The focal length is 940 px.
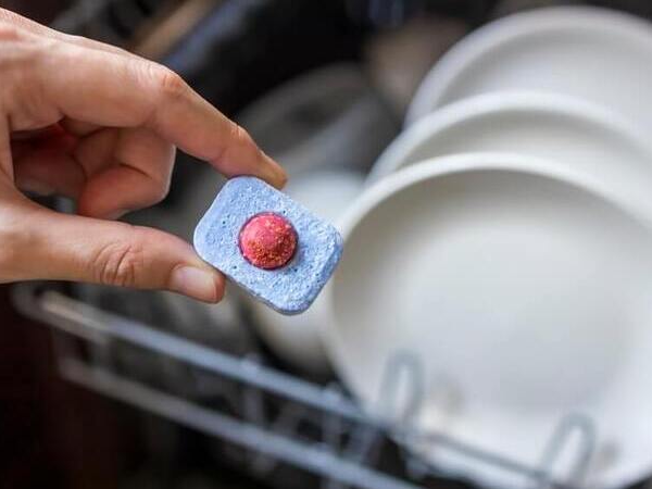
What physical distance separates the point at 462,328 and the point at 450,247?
6 centimetres

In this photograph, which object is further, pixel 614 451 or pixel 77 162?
pixel 614 451

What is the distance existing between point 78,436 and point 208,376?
212 millimetres

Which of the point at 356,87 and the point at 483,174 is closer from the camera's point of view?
the point at 483,174

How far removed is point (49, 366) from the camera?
31.4 inches

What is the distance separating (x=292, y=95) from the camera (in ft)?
2.61

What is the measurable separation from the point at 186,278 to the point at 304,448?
28cm

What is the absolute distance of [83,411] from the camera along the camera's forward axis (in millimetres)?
865

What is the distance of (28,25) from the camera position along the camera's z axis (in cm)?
40

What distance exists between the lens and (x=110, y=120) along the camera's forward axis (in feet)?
1.33

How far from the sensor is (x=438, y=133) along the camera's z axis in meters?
0.63

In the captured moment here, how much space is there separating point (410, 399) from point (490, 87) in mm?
261

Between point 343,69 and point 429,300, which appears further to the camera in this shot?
point 343,69

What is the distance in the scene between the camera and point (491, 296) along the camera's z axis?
623 mm

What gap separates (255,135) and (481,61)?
0.62 ft

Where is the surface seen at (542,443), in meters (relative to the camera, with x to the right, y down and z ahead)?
(0.15, 0.14, 0.64)

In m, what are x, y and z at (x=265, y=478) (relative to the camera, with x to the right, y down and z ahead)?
(-0.06, 0.23, 0.90)

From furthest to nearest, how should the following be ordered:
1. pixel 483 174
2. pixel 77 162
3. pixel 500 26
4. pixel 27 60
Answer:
pixel 500 26, pixel 483 174, pixel 77 162, pixel 27 60

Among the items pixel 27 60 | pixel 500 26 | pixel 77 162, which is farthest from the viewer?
pixel 500 26

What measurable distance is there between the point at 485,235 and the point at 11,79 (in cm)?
33

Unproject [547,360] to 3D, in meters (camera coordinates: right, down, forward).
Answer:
(0.15, 0.08, 0.62)

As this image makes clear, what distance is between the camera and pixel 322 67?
2.71 feet

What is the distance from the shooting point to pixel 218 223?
0.37 metres
